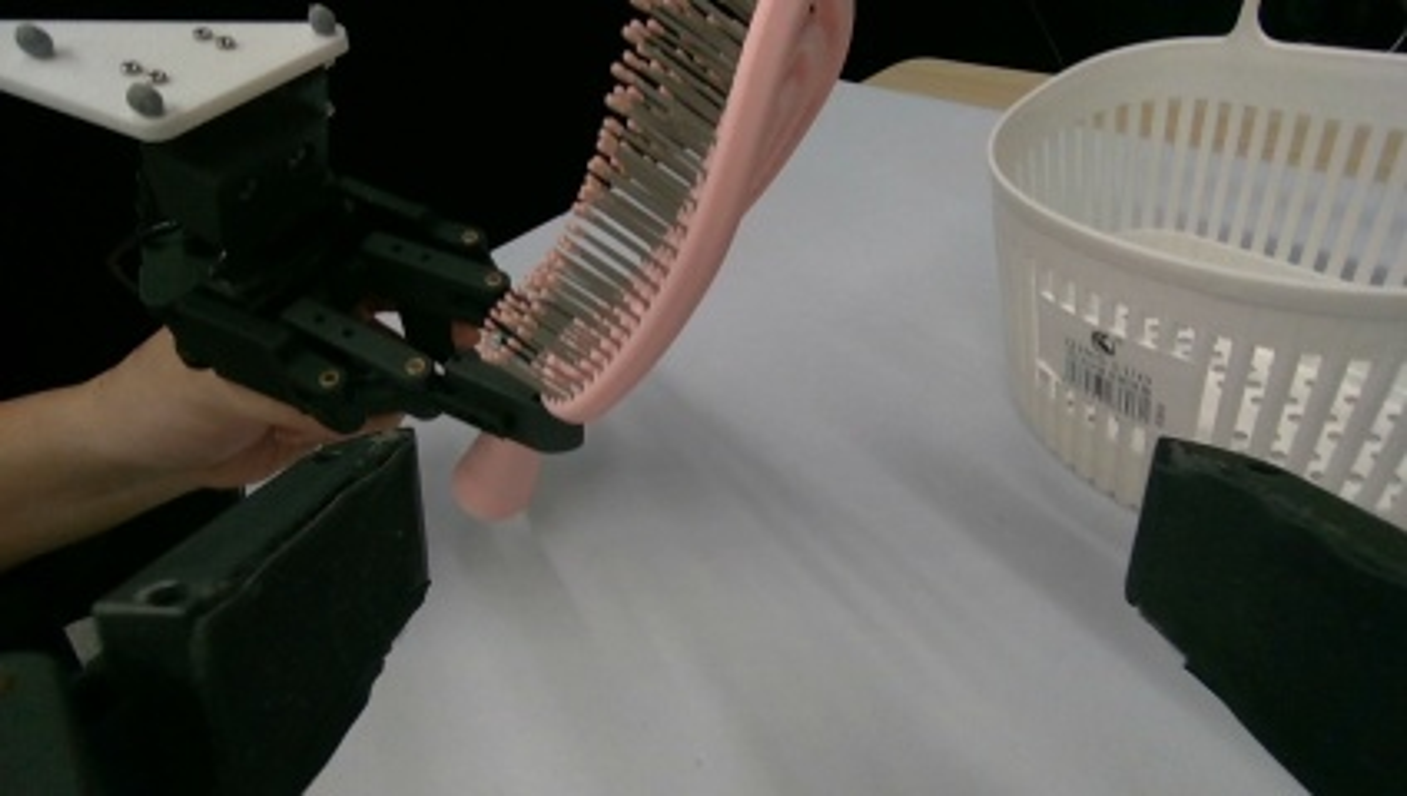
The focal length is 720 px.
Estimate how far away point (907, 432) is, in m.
0.283
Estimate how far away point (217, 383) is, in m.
0.217
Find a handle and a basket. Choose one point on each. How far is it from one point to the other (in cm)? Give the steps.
Handle: at (499, 465), depth ≈ 24.9 cm
Basket: at (1199, 157), depth ≈ 25.4 cm
Gap in the image plane ≈ 26.9 cm
Depth gap = 25.4 − 24.9 = 0.5 cm
Total distance = √(gap in the image plane² + depth gap²) = √(26.9² + 0.5²) = 26.9 cm
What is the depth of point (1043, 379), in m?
0.230
